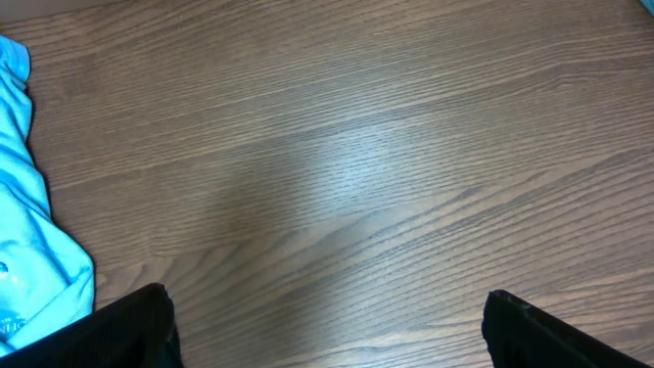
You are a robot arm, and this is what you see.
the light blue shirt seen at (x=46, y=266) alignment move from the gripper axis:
left by 25 centimeters; down by 12 centimeters
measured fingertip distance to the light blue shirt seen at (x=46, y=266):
32 centimeters
